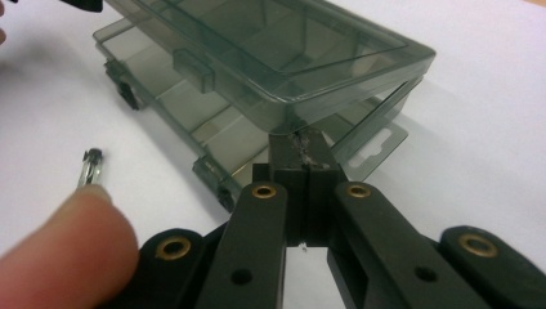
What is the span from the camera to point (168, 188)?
0.177 meters

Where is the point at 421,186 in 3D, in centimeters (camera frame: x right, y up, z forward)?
(8.9, -1.9, 16.6)

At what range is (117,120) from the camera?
0.700 ft

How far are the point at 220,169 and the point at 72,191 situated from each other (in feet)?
0.387

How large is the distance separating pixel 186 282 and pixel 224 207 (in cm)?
10.7

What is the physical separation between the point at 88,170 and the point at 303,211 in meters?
0.162

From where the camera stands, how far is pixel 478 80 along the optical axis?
0.208 meters

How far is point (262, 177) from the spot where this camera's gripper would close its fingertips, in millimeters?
26

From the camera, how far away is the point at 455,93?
20.3cm

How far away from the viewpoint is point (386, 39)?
0.566ft

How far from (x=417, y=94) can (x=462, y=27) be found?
0.096 meters

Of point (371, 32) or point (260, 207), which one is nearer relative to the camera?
point (260, 207)

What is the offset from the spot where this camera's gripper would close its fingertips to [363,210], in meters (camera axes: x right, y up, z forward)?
(0.013, -0.007, -0.045)

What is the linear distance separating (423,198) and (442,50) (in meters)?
0.140

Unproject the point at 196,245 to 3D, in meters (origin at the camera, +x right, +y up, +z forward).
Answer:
(-0.017, -0.020, 0.061)

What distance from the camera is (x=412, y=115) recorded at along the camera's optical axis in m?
0.196

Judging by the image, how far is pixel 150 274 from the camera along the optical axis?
5.3 cm

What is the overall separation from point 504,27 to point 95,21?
39.3cm

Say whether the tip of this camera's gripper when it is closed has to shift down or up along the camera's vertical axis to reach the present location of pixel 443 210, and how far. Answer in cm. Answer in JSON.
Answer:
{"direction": "down", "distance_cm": 2.5}

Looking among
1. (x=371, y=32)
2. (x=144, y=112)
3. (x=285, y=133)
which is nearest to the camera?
(x=285, y=133)

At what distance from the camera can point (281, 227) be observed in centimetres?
6.1

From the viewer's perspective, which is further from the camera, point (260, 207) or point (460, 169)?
point (460, 169)

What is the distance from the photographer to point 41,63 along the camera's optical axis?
0.861 feet

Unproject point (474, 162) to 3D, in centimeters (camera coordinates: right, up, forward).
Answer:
(12.5, -0.5, 17.1)

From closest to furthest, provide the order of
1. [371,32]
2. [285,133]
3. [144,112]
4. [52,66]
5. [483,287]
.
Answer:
[483,287] < [285,133] < [371,32] < [144,112] < [52,66]

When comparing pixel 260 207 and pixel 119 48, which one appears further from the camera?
pixel 119 48

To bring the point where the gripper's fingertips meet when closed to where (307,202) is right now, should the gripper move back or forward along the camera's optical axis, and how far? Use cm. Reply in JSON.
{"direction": "back", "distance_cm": 3.1}
